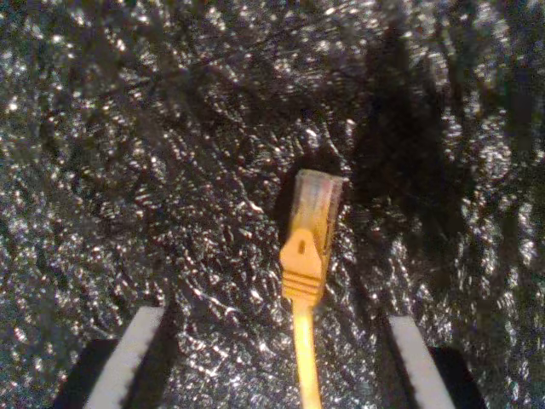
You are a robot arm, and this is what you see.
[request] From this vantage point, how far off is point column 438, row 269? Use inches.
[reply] I'd estimate 6 in.
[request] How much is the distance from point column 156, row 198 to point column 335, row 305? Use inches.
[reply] Roughly 3 in in a straight line.
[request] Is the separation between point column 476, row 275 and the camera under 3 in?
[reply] No
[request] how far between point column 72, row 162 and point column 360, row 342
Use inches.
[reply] Around 4 in.
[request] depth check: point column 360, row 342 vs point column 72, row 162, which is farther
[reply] It would be point column 360, row 342.
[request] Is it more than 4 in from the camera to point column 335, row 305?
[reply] Yes
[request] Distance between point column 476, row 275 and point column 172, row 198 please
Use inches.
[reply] The distance is about 4 in.
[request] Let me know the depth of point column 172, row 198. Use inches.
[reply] The camera is 6 in from point column 172, row 198.
